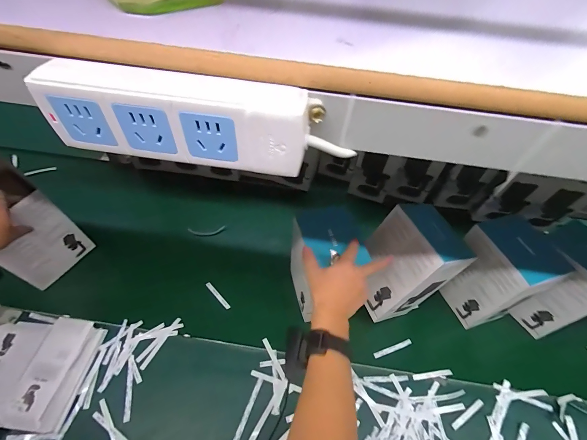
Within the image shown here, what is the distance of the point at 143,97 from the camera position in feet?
0.572

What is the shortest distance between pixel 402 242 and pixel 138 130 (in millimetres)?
520

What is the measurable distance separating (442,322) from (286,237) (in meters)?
0.525

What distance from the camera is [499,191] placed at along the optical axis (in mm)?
816

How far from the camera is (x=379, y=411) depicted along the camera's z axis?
58.9 cm

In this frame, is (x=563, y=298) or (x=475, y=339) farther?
(x=475, y=339)

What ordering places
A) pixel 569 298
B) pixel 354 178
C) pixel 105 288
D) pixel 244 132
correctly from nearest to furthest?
pixel 244 132 → pixel 569 298 → pixel 105 288 → pixel 354 178

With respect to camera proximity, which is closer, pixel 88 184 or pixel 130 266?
pixel 130 266

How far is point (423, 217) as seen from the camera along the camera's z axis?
2.049ft

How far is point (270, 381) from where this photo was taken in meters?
0.612

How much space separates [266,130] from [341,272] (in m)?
0.335

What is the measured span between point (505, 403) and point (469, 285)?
23.9 cm

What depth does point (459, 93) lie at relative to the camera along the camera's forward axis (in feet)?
0.592

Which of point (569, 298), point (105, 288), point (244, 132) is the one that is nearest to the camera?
point (244, 132)

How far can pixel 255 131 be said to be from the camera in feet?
0.585

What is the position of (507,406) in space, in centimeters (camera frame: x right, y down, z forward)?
(43.3, 37.9, 60.5)

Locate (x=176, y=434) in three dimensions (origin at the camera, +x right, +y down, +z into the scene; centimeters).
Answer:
(-21.6, 39.7, 55.1)

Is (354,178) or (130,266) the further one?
(354,178)

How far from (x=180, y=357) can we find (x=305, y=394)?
1.258 ft

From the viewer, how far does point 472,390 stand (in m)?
0.618

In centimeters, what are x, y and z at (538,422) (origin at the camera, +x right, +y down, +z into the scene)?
(48.3, 39.9, 58.8)

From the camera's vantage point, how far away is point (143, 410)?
1.875 feet

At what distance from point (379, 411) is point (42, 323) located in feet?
2.380
